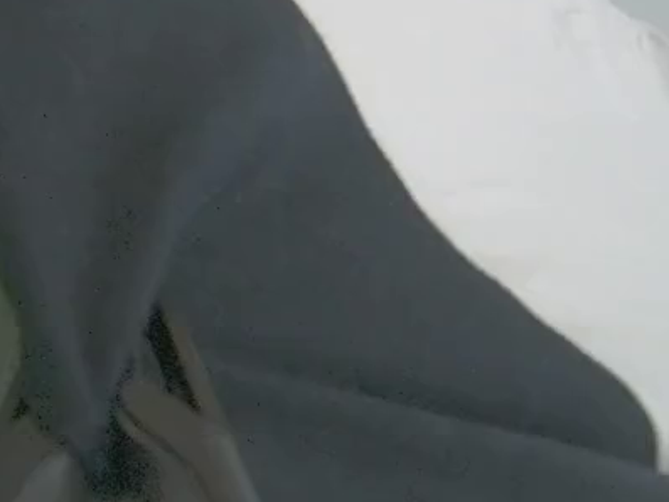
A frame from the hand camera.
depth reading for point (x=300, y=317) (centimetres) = 16.7
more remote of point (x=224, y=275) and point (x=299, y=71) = point (x=299, y=71)
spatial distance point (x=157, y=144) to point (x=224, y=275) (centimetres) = 3.0
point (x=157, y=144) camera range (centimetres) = 14.3
